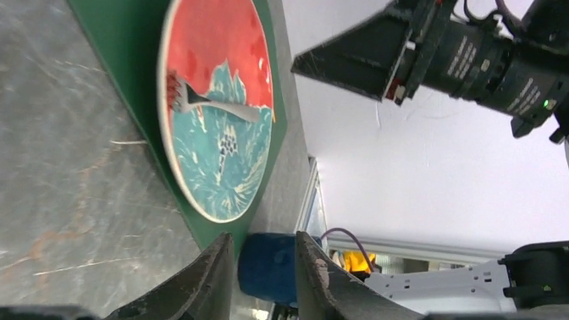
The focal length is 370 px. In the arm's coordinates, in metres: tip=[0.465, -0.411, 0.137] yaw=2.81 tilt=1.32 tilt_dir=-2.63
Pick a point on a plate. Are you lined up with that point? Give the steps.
Plate: pixel (212, 48)
Spot straight below the gripper: (48, 219)
Error right in the image: about 0.154 m
Error up in the image: about 0.130 m
Image right, in the arm's axes = (cos(yaw), sin(yaw)) = (cos(2.81), sin(2.81)) = (-0.946, 0.326)
Image up, in the arm's axes = (-sin(yaw), cos(yaw)) = (-0.326, -0.946)
Move = error right * image right + error up * image up = 0.154 * (-0.946, 0.326) + 0.130 * (-0.326, -0.946) = (-0.188, -0.073) m
Goal = tip + move = (0.465, -0.411) + (-0.188, -0.073) = (0.277, -0.484) m
Length of the move = sqrt((-0.188)^2 + (-0.073)^2) = 0.202 m
Lined up (within 0.02 m)? 0.202 >= 0.02, so no
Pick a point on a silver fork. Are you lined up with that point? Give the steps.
Silver fork: pixel (188, 99)
Spot straight below the gripper: (48, 219)
Error right in the image: about 0.110 m
Error up in the image: about 0.079 m
Image right, in the arm's axes = (cos(yaw), sin(yaw)) = (cos(2.81), sin(2.81)) = (-0.946, 0.326)
Image up, in the arm's axes = (-sin(yaw), cos(yaw)) = (-0.326, -0.946)
Move = error right * image right + error up * image up = 0.110 * (-0.946, 0.326) + 0.079 * (-0.326, -0.946) = (-0.130, -0.039) m
Goal = tip + move = (0.465, -0.411) + (-0.130, -0.039) = (0.335, -0.450) m
Length of the move = sqrt((-0.130)^2 + (-0.039)^2) = 0.136 m
Lined up (within 0.02 m)? 0.136 >= 0.02, so no
